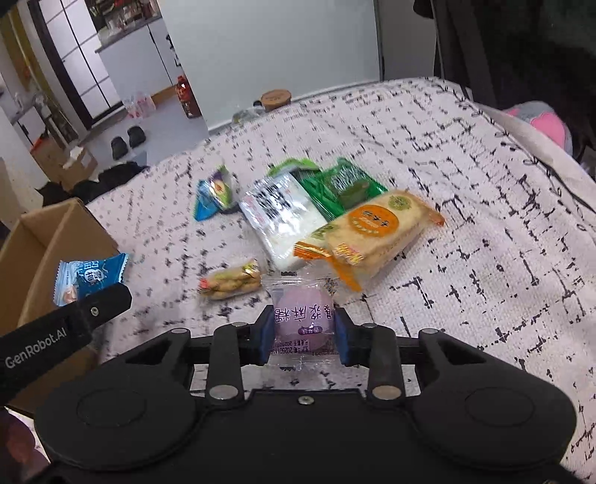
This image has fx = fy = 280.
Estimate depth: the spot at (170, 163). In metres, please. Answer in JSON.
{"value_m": 0.337}
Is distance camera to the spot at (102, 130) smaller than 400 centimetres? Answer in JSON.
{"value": true}
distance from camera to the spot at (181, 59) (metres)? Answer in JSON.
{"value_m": 0.941}
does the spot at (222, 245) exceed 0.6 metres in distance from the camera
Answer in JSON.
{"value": false}
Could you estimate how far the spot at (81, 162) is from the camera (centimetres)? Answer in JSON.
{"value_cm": 132.1}
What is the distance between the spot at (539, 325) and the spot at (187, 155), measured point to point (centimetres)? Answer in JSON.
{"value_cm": 41.3}
